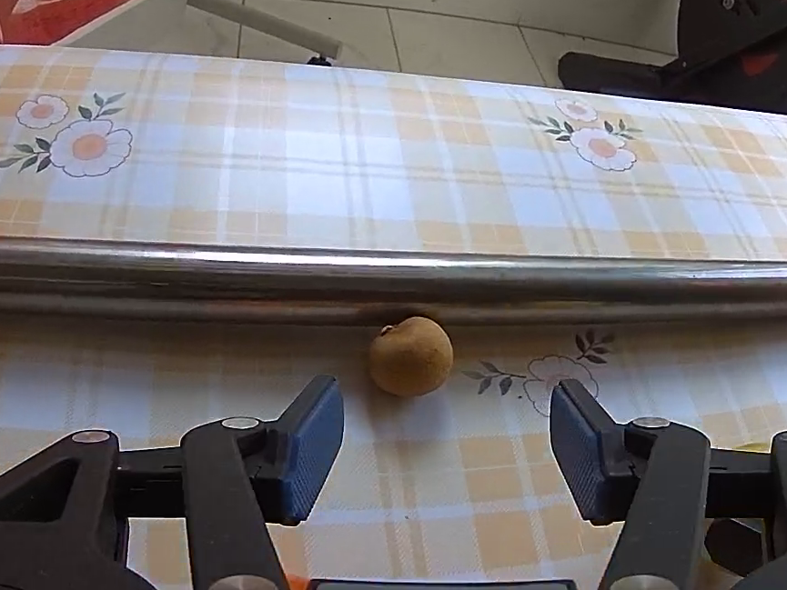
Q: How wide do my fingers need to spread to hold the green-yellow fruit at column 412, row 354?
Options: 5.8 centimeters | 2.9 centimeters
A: 2.9 centimeters
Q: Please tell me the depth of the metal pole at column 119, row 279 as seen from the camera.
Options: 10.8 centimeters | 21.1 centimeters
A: 21.1 centimeters
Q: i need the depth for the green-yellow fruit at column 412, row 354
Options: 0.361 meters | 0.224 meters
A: 0.224 meters
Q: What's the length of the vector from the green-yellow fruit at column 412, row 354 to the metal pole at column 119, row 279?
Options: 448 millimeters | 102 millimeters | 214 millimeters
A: 102 millimeters
